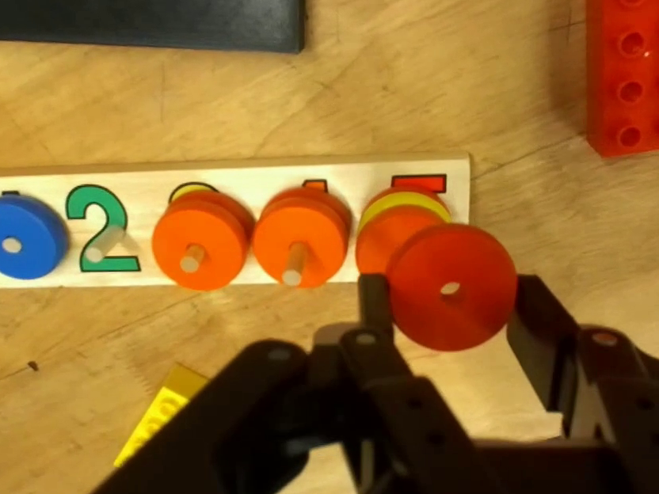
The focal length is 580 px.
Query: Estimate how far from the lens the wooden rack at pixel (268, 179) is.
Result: 22.8 cm
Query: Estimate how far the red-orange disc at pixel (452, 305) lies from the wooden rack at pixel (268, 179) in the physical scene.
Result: 10.0 cm
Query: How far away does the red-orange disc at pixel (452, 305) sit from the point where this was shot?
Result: 15.8 cm
